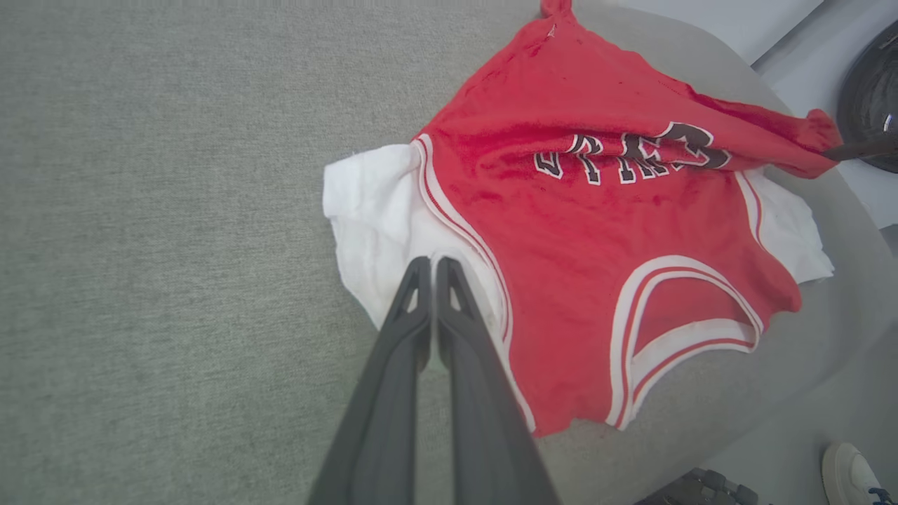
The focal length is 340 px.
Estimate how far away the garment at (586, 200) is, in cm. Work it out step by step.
Physical size: about 25.4 cm
Endpoints: (484, 66), (701, 351)
Apparent size = sqrt((701 - 484)^2 + (351 - 66)^2) = 358 px
Distance from the camera = focal length * physical size / apparent size = 340 * 25.4 / 358 = 24.1 cm
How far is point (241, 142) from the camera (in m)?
0.18
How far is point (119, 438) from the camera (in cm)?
12.3
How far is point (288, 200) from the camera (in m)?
0.18
